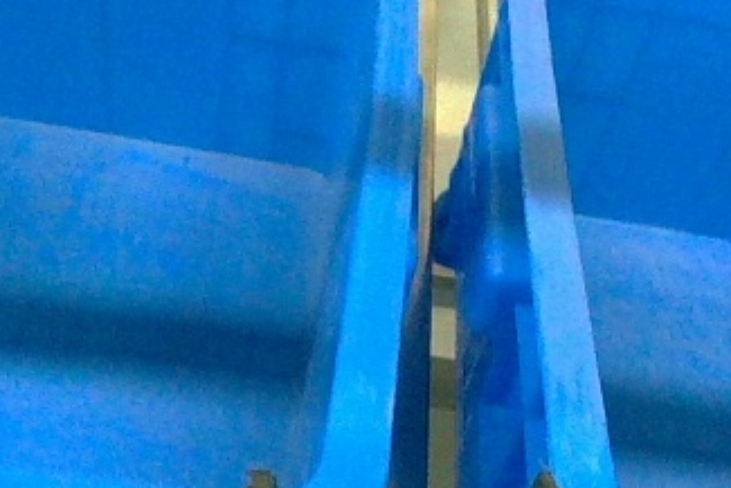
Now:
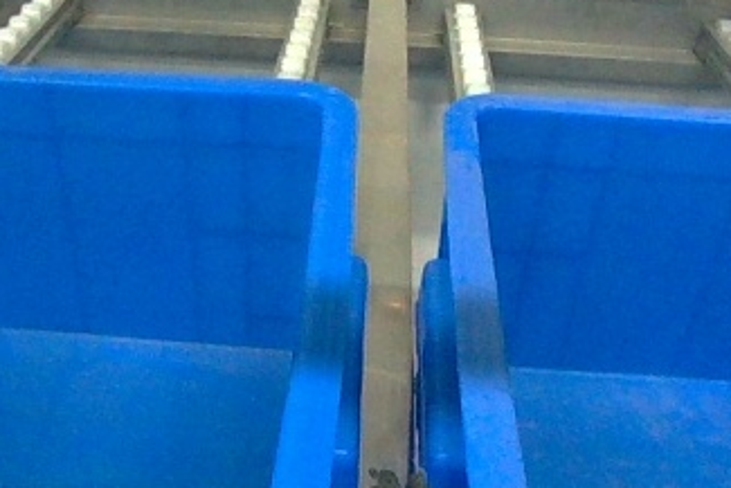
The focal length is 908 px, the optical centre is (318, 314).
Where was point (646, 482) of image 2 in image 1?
[644, 326]
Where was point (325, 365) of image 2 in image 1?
[396, 174]
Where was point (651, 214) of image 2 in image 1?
[691, 66]
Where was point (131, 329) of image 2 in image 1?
[155, 134]
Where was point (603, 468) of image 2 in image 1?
[605, 310]
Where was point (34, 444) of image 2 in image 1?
[58, 238]
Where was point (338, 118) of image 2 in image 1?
out of view
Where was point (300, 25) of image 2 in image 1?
out of view
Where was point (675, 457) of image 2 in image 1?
[673, 306]
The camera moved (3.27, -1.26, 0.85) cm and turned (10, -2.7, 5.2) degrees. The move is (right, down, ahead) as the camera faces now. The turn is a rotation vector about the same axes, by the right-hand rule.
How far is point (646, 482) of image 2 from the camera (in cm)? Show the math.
In image 1: (644, 326)
Lens distortion: small
With the camera's turn undone = (644, 326) rotated by (-10, 2.7, -5.2) degrees = (706, 455)
Shift in x = 706 − 646 = 60 px
Pixels from centre = 706 − 318 = 388 px
Depth = (focal length × move right − pixels from centre × move ahead) / shift = (908 × 3.27 − 388 × 0.85) / 60 = (2969.16 − 329.8) / 60 = 2639.36 / 60 = 44.0 cm
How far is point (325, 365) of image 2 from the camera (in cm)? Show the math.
In image 1: (396, 174)
Lens distortion: small
With the camera's turn undone = (396, 174) rotated by (-10, 2.7, -5.2) degrees = (432, 325)
Shift in x = 432 − 325 = 107 px
Pixels from centre = 432 − 318 = 114 px
Depth = (focal length × move right − pixels from centre × move ahead) / shift = (908 × 3.27 − 114 × 0.85) / 107 = (2969.16 − 96.9) / 107 = 2872.26 / 107 = 26.8 cm
